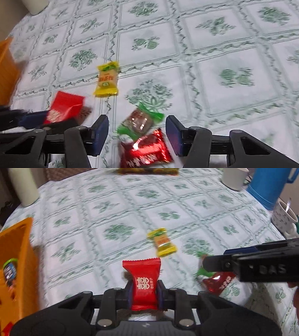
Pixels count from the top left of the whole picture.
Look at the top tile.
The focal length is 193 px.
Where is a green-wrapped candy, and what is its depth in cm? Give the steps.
Pixel: (139, 121)
Edges: (130, 114), (149, 131)
Span in pixels = sqrt((149 - 130)**2 + (131 - 114)**2) = 25 px
True span ~ 2.5 cm
Depth = focal length * true span / span in pixels = 193 * 2.5 / 25 = 19.3 cm
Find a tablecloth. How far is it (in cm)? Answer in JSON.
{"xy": [227, 39], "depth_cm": 22.4}
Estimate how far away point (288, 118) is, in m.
0.142
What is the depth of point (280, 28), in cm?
20.3
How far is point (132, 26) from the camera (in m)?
0.299
